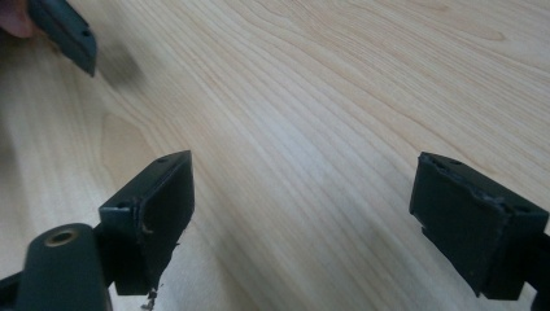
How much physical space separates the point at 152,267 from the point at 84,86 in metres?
0.149

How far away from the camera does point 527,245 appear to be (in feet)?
0.201

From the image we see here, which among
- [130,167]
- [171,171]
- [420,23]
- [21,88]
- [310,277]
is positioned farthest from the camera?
[420,23]

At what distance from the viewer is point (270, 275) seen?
108 mm

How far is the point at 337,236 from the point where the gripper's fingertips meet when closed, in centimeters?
3.0

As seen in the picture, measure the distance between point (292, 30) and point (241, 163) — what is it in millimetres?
106

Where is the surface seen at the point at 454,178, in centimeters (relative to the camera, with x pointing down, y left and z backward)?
(0.6, -4.9, -7.6)

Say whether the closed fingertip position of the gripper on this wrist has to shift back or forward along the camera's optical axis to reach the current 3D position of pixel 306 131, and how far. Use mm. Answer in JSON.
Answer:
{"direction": "forward", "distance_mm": 31}

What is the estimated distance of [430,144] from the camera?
0.447 ft

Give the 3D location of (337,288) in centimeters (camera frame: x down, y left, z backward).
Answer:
(4.9, -2.4, -10.5)

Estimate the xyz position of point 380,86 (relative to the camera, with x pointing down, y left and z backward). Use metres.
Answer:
(-0.040, -0.060, -0.158)

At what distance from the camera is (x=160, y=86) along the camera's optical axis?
0.165 m

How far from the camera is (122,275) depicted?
6.3cm

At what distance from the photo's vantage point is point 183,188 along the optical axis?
8.5cm

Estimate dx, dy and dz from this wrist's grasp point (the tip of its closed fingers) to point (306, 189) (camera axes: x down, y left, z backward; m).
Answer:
(0.007, -0.006, -0.014)

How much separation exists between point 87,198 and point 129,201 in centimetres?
8.7

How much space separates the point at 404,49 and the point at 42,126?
0.701 ft

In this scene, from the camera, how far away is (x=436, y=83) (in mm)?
158

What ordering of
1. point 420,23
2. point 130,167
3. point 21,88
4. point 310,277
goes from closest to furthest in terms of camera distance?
point 310,277 < point 130,167 < point 21,88 < point 420,23

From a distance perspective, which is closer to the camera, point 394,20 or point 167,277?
point 167,277

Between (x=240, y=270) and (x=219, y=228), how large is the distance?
1.9 cm

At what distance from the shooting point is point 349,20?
192mm

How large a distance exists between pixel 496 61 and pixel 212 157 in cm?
17.3

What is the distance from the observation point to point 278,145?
5.49 inches

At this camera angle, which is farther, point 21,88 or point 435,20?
point 435,20

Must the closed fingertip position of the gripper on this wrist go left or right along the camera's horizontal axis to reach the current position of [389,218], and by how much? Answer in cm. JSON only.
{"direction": "right", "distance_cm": 4.0}

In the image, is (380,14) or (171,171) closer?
(171,171)
